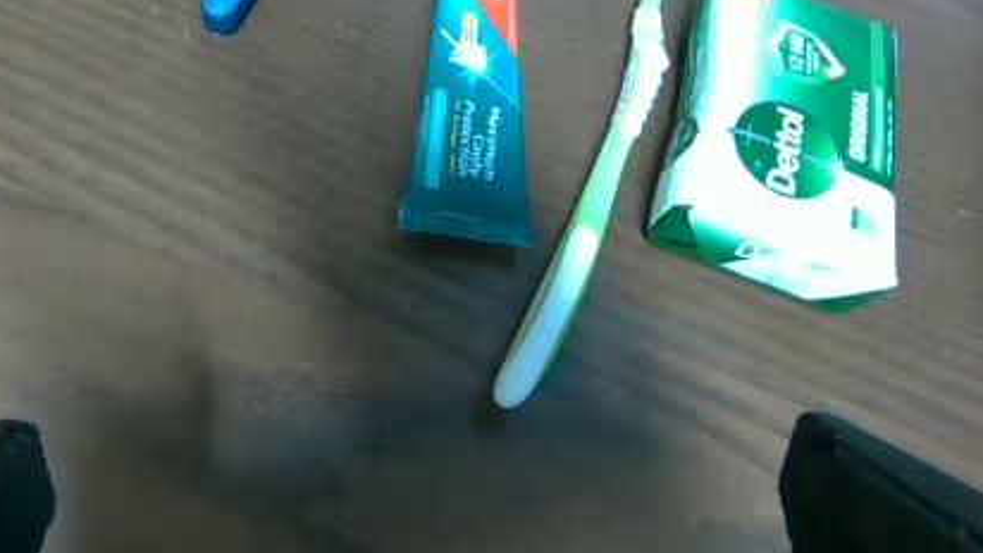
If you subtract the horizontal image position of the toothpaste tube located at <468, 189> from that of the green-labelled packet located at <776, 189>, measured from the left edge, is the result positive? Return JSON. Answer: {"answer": "yes"}
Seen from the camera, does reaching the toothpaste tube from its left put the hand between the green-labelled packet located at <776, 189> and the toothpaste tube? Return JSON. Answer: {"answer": "no"}
